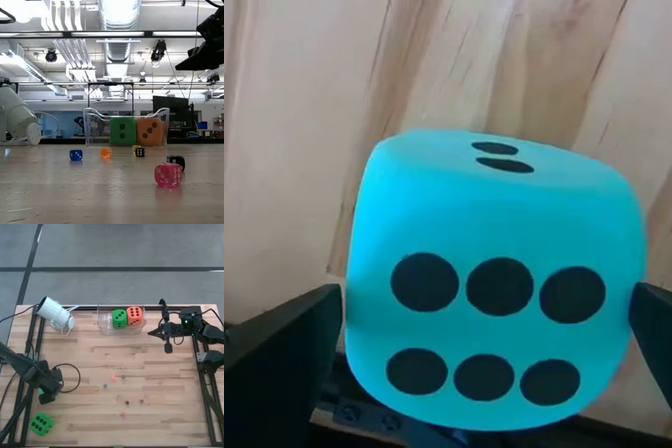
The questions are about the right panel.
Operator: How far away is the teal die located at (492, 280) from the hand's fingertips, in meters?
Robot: 0.014 meters
